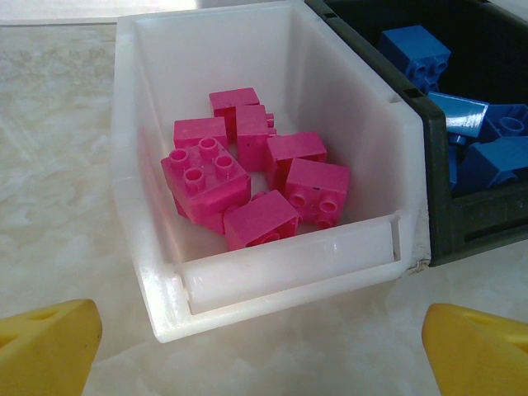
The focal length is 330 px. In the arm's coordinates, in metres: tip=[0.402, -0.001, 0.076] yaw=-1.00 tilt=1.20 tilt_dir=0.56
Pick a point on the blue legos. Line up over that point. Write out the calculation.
Blue legos: pixel (416, 53)
Spot straight below the gripper: (255, 378)
Gap right in the image ≈ 0.102 m
Gap up in the image ≈ 0.179 m
Image right, in the arm's axes = (cos(yaw), sin(yaw)) = (cos(-1.00), sin(-1.00)) = (0.540, -0.841)
Image up, in the arm's axes = (-sin(yaw), cos(yaw)) = (0.841, 0.540)
Move = gap right · image right + gap up · image up = 0.102 · (0.540, -0.841) + 0.179 · (0.841, 0.540) = (0.206, 0.011) m
Target = tip + move = (0.402, -0.001) + (0.206, 0.011) = (0.608, 0.010) m
Distance to move = √(0.206² + 0.011²) = 0.206 m
Lined up to begin with (within 0.02 m)? 0.206 ≥ 0.02, so no
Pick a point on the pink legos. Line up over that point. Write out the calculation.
Pink legos: pixel (247, 181)
Spot straight below the gripper: (255, 378)
Gap right in the image ≈ -0.006 m
Gap up in the image ≈ 0.075 m
Image right, in the arm's axes = (cos(yaw), sin(yaw)) = (cos(-1.00), sin(-1.00)) = (0.540, -0.841)
Image up, in the arm's axes = (-sin(yaw), cos(yaw)) = (0.841, 0.540)
Move = gap right · image right + gap up · image up = -0.006 · (0.540, -0.841) + 0.075 · (0.841, 0.540) = (0.060, 0.046) m
Target = tip + move = (0.402, -0.001) + (0.060, 0.046) = (0.462, 0.045) m
Distance to move = √(0.060² + 0.046²) = 0.076 m
Lined up to begin with (within 0.02 m)? 0.076 ≥ 0.02, so no
